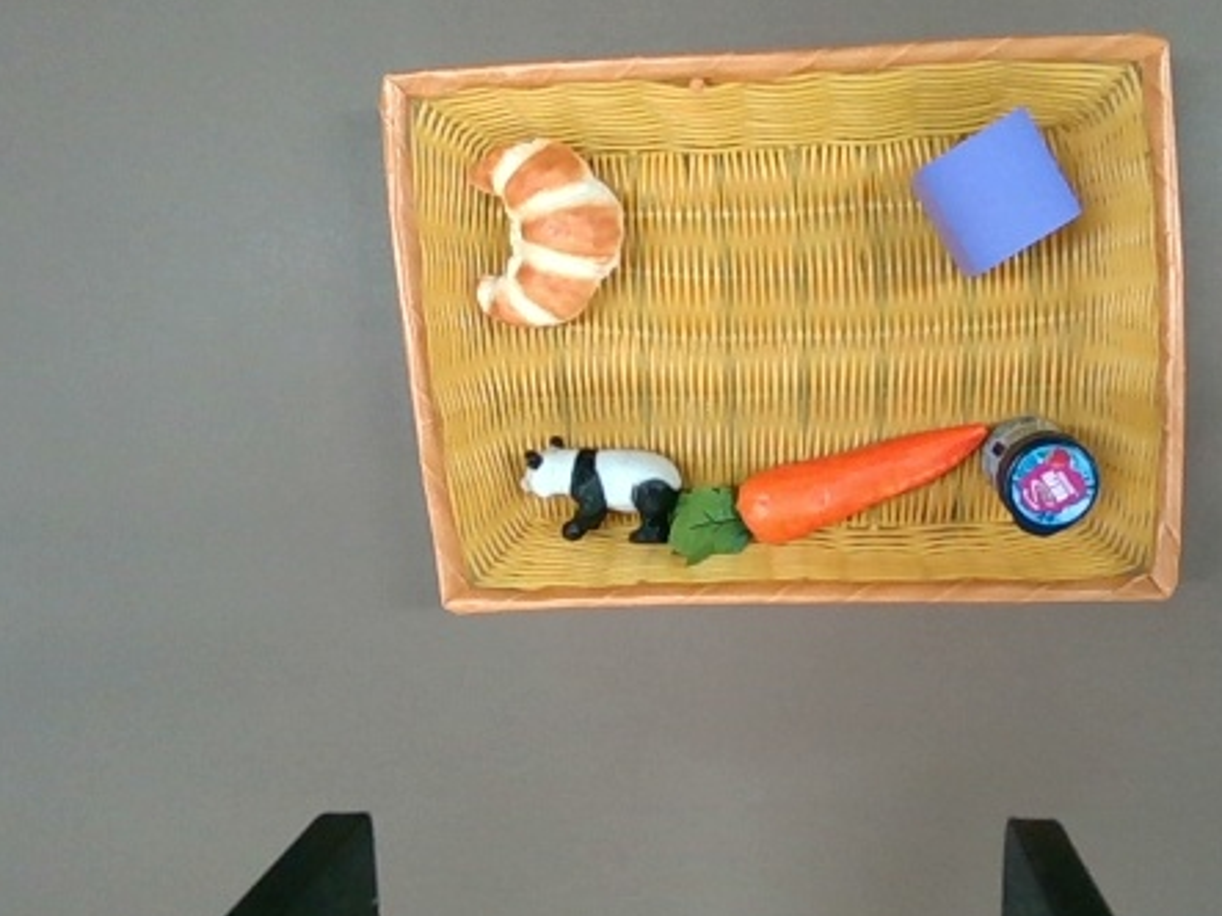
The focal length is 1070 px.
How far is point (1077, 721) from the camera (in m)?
0.638
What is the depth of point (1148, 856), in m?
0.648
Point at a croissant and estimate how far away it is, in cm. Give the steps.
Position in the image: (566, 219)
Edges: (545, 141), (553, 323)
Size in pixels = sqrt((553 - 545)^2 + (323 - 141)^2) = 182 px
True size: about 9.5 cm
Depth = focal length * true size / size in pixels = 1070 * 9.5 / 182 = 55.9 cm
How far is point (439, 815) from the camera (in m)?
0.673
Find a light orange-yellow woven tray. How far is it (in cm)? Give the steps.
Position in the image: (787, 315)
Edges: (406, 336), (1181, 315)
Size in pixels = sqrt((1181 - 406)^2 + (336 - 315)^2) = 775 px
True size: about 39.8 cm
Depth = focal length * true size / size in pixels = 1070 * 39.8 / 775 = 54.9 cm
